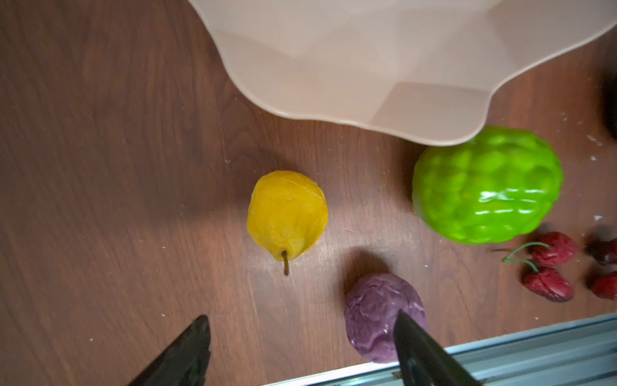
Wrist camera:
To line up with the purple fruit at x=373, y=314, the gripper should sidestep right.
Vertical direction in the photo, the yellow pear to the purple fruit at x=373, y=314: down.
